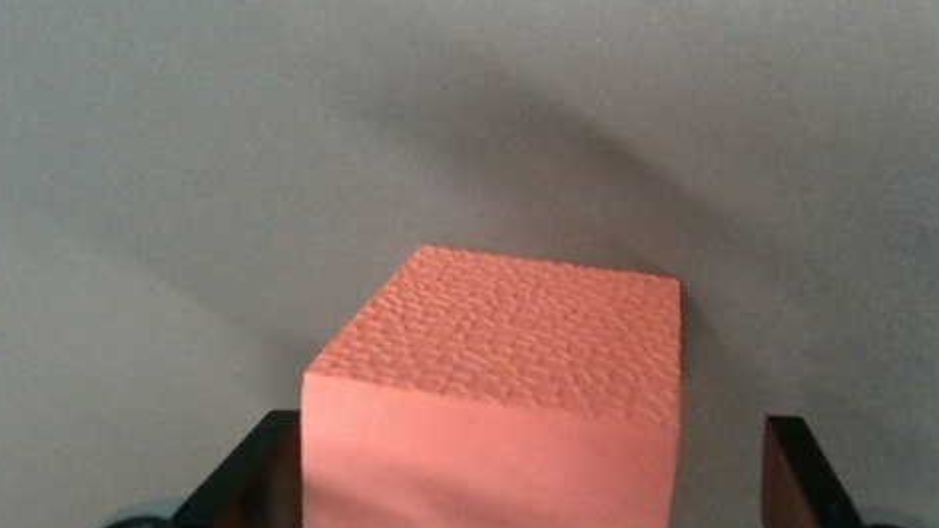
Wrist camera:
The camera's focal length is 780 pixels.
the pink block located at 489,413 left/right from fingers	0.5 cm left
